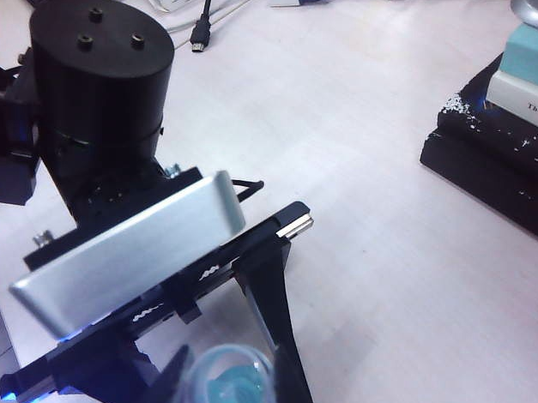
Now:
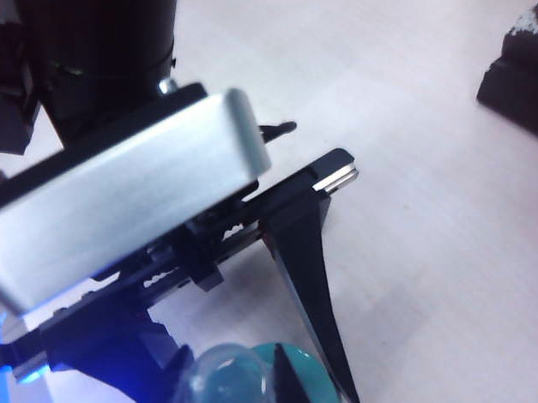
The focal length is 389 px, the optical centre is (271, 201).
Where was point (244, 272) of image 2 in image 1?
[223, 307]
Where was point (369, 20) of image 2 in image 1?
[332, 91]
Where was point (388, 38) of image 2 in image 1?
[348, 107]
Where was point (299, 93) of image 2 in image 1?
[273, 150]
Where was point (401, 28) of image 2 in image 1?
[359, 100]
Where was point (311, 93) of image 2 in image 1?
[283, 150]
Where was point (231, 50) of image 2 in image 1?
[213, 110]
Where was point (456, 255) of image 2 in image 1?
[404, 291]
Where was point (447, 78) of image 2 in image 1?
[396, 143]
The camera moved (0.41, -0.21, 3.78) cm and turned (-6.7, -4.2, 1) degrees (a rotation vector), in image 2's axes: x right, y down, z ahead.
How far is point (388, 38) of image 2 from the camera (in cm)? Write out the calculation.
Same point in image 1: (348, 107)
Lens distortion: small
With the camera's turn undone = (348, 107) rotated by (6.7, 4.2, -1) degrees = (379, 53)
Parallax in y = 53 - 38 = 15 px
Pixels from centre = 53 - 201 = -148 px
Depth = (focal length * move down - pixels from centre * move ahead) / parallax = (389 * (-0.21) - (-148) * 3.78) / 15 = (-81.69 - (-559.44)) / 15 = 477.75 / 15 = 31.9 cm
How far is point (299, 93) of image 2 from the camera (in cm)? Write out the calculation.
Same point in image 1: (273, 150)
Lens distortion: small
With the camera's turn undone = (273, 150) rotated by (6.7, 4.2, -1) degrees = (301, 102)
Parallax in y = 102 - 93 = 9 px, too small to triangulate
Estimated depth: about 31.1 cm
